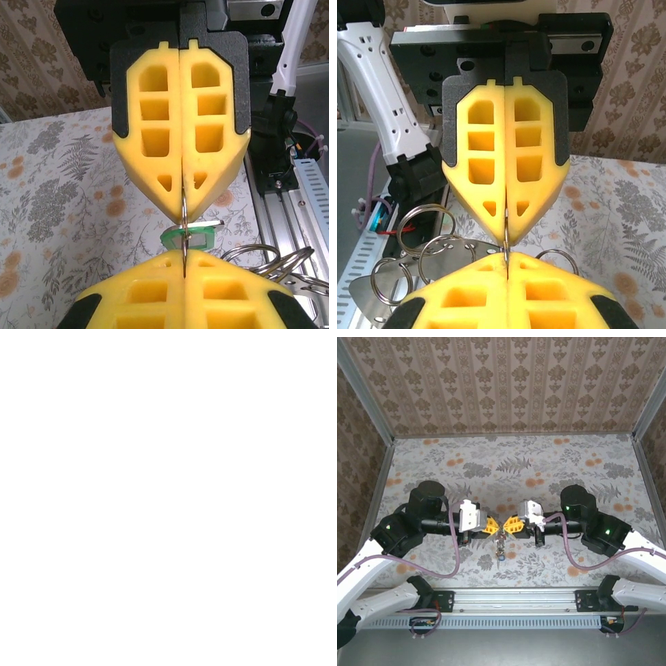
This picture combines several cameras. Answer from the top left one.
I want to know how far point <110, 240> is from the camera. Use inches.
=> 18.7 in.
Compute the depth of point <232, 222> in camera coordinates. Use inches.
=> 17.5 in.
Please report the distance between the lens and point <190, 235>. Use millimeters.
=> 102 mm.
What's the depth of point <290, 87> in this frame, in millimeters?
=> 396 mm.
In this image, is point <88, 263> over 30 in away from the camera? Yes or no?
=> No.
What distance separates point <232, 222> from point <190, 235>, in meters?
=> 0.366 m.
